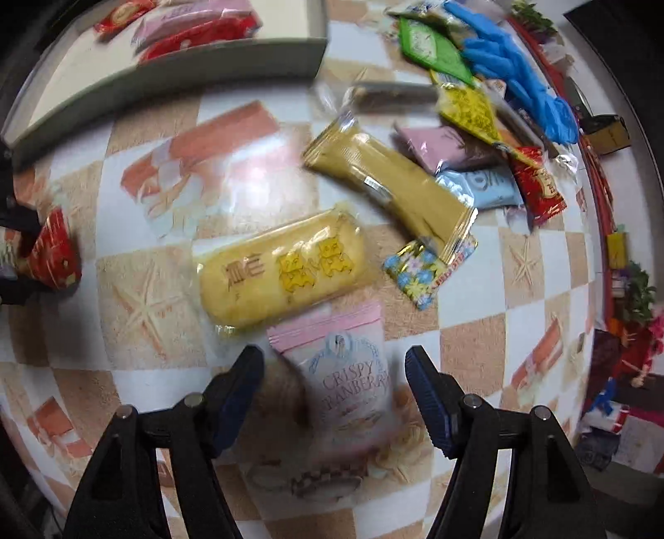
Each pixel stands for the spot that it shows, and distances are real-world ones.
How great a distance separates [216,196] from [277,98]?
75 millimetres

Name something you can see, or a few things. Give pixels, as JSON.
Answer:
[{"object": "yellow rice-cracker packet", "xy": [282, 269]}, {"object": "blue glove", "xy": [518, 83]}, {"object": "floral candy", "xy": [427, 269]}, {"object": "gold bar packet", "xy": [390, 186]}]

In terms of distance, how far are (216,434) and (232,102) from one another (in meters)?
0.173

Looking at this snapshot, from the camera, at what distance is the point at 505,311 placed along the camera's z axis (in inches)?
6.61

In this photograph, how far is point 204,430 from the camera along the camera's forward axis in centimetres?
6.1

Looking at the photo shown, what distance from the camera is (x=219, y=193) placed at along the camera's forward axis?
124 mm

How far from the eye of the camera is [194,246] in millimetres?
122

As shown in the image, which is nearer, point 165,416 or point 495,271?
point 165,416

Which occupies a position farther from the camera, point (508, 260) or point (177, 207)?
point (508, 260)

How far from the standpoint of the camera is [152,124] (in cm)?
10.9

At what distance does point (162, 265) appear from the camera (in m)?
0.118

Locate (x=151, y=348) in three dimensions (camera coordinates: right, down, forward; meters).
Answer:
(-0.103, 0.036, 0.115)

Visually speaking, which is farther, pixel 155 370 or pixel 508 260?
pixel 508 260

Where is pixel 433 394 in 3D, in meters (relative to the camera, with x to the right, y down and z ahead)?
(0.034, 0.038, 0.077)

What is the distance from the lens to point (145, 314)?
115mm

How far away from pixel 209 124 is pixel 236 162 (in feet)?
0.116

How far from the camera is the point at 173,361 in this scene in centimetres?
11.7
